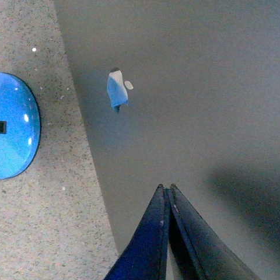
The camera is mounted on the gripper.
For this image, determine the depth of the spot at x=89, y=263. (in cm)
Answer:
Roughly 26.4 centimeters
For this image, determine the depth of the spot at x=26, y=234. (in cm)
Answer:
Roughly 30.1 centimeters
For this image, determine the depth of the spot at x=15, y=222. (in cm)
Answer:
Roughly 30.8 centimeters
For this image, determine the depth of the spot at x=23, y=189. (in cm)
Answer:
Roughly 30.0 centimeters
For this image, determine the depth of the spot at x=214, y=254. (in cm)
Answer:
Roughly 6.3 centimeters
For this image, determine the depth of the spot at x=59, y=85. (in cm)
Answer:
Roughly 27.2 centimeters
